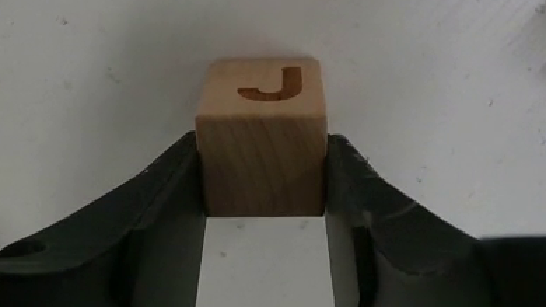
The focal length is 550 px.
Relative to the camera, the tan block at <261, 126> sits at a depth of 12.2 centimetres.
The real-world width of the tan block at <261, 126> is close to 2.9 centimetres.
